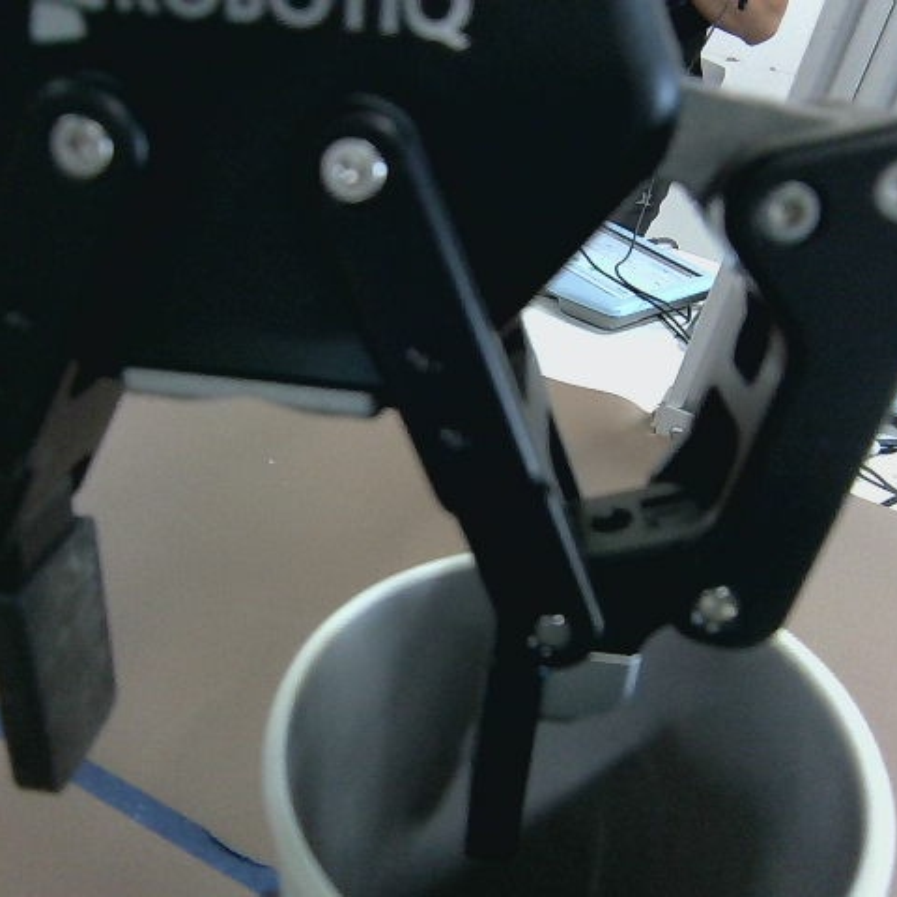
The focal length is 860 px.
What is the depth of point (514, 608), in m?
0.108
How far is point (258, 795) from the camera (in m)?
0.311
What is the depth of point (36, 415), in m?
0.099
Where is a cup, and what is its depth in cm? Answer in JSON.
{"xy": [733, 780], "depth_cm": 14.2}
